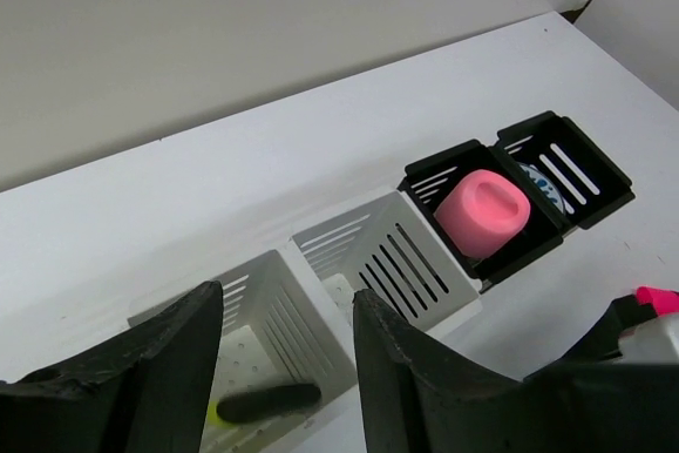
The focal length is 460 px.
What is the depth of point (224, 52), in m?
0.349
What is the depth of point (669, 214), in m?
0.486
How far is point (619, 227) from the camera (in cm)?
45.7
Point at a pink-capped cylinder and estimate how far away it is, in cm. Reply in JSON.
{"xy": [483, 213], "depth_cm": 24.5}
